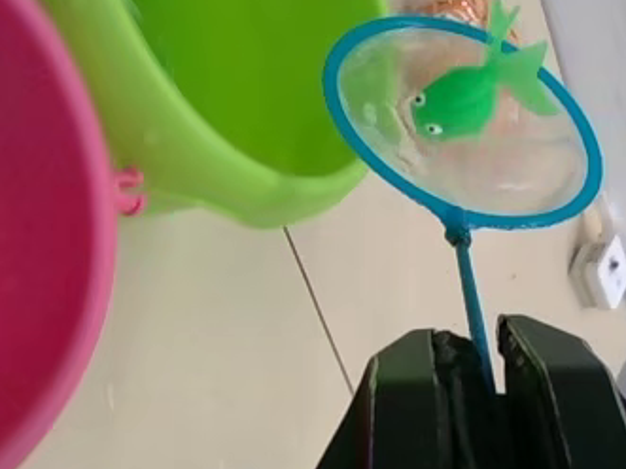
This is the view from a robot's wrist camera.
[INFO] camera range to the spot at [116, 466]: 10 in
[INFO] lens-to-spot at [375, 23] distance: 8 in
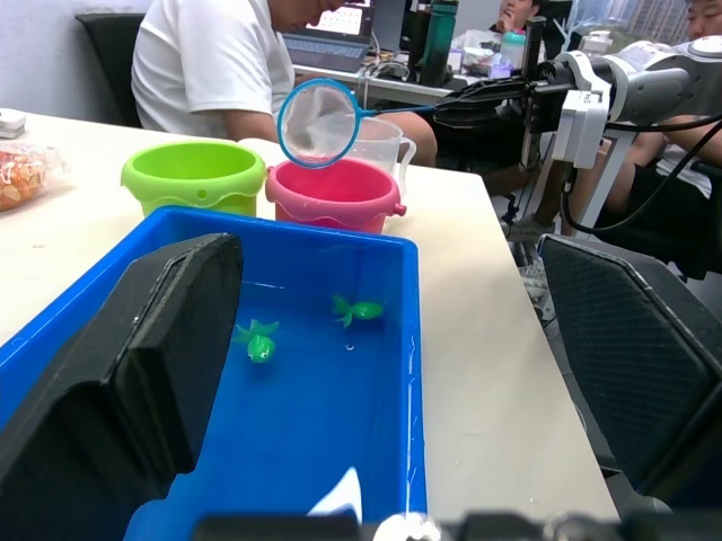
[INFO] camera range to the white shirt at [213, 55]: 33 in
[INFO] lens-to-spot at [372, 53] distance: 63 in
